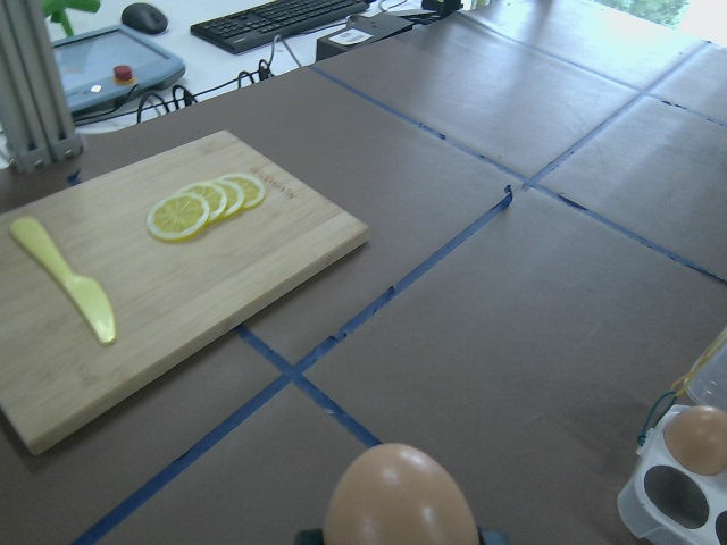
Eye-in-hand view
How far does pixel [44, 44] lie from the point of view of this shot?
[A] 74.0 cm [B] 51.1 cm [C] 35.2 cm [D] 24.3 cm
[B]
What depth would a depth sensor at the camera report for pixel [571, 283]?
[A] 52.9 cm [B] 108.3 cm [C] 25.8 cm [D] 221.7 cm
[A]
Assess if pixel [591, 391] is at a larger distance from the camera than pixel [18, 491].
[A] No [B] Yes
[B]
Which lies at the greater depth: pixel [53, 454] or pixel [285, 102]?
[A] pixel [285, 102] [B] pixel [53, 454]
[A]
